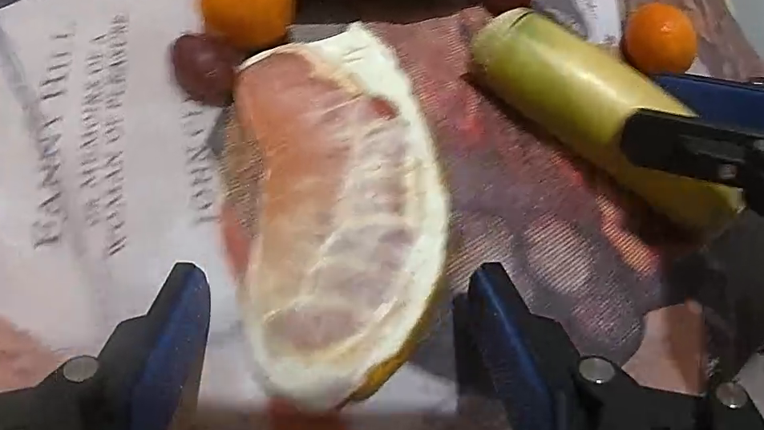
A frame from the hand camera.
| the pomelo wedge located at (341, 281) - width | 5.1cm |
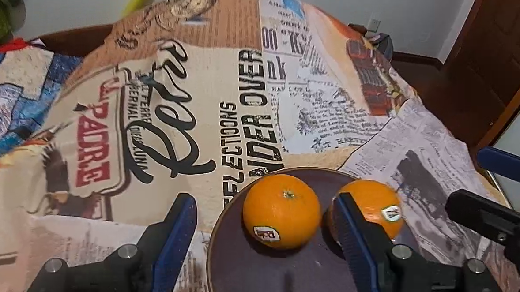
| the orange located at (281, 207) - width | 6.1cm |
